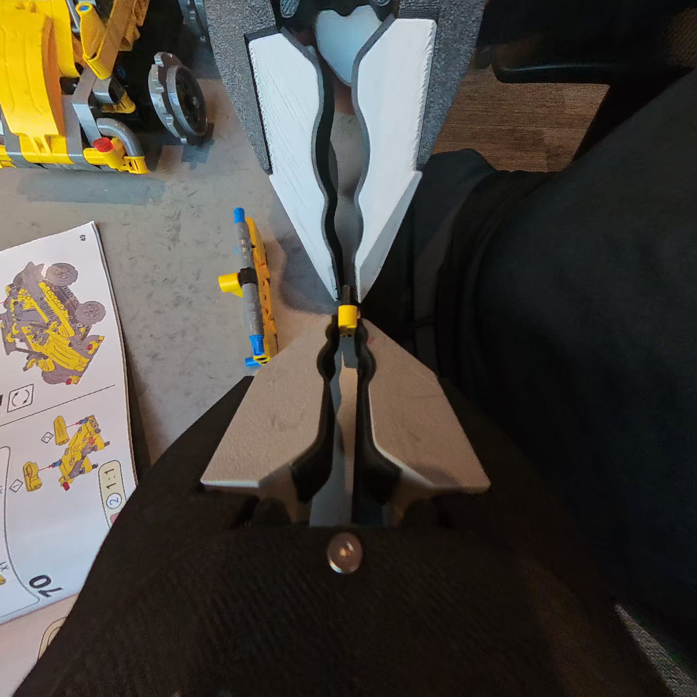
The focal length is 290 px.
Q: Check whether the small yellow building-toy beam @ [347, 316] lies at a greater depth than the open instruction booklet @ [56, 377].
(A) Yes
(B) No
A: (B) No
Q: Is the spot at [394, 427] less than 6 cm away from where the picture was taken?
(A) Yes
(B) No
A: (B) No
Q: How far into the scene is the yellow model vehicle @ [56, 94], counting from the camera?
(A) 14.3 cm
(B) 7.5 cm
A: (A) 14.3 cm
